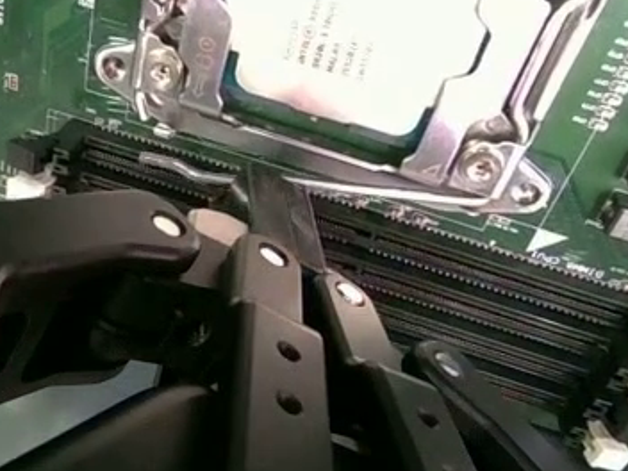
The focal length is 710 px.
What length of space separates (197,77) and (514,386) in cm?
11.0

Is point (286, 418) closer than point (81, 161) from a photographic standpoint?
Yes

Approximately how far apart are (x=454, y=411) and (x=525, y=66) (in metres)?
0.07

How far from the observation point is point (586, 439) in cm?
17.7

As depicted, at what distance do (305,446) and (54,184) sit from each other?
0.11m

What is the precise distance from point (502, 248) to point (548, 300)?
0.02 m

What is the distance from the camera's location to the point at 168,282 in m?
0.11

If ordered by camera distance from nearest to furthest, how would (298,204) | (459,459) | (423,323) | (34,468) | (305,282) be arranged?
(34,468), (459,459), (305,282), (298,204), (423,323)

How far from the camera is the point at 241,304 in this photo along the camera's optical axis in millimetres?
103

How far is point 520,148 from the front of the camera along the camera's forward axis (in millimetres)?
151

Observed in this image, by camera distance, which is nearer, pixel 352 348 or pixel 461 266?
pixel 352 348

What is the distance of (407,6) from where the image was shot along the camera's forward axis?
136 mm

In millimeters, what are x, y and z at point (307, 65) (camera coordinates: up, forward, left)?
(34, 143, 2)

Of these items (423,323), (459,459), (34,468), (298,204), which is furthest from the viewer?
(423,323)

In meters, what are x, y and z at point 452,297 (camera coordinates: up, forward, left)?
(-0.015, 0.175, -0.033)

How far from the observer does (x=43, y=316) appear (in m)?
0.10

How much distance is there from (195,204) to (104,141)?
26 millimetres

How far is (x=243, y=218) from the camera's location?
139 mm

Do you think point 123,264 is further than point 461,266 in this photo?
No

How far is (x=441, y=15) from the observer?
0.447 feet

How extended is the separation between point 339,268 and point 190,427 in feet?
0.31

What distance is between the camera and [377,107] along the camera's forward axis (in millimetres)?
147

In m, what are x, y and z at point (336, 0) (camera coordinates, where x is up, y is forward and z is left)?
(0.044, 0.136, -0.004)
